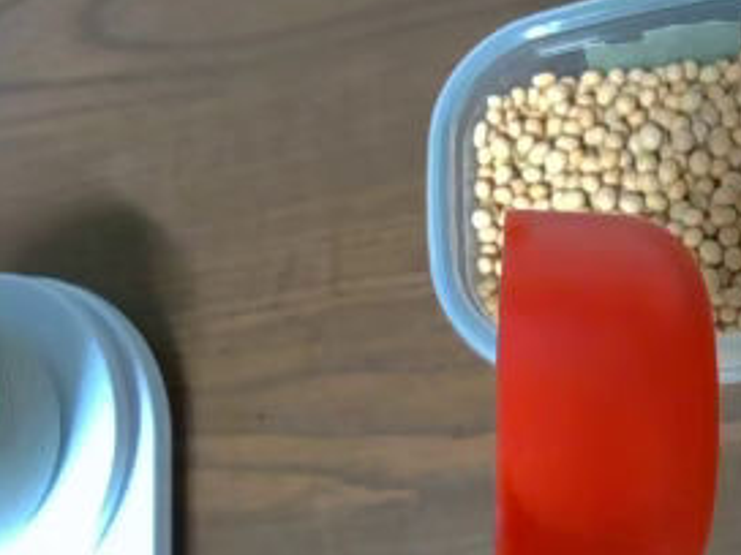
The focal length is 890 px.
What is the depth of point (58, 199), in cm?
40.9
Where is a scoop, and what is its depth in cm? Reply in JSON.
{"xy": [608, 368], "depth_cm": 9.5}
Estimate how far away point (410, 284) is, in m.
0.351
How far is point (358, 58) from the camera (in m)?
0.378
